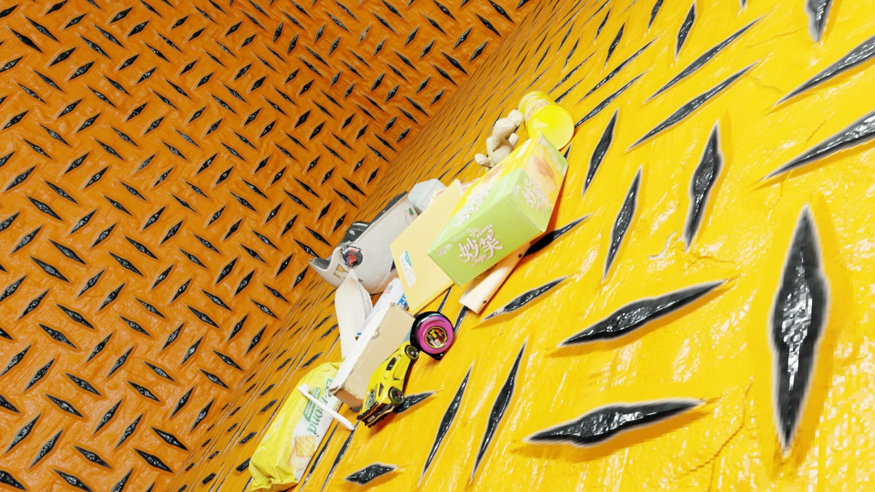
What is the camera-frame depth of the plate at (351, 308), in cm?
124.0
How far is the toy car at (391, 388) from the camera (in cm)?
88.8
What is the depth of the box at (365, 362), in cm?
100.2
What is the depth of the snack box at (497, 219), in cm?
86.9
